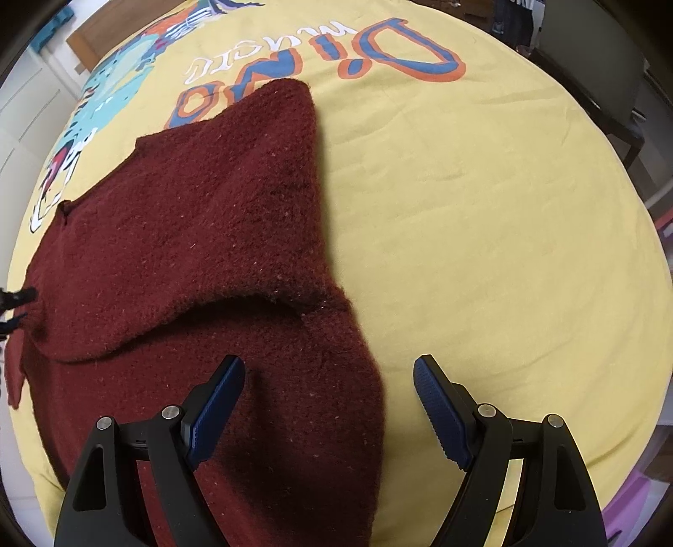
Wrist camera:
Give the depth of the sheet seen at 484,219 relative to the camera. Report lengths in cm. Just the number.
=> 13.9
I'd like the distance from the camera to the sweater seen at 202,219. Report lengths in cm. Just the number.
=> 14.8
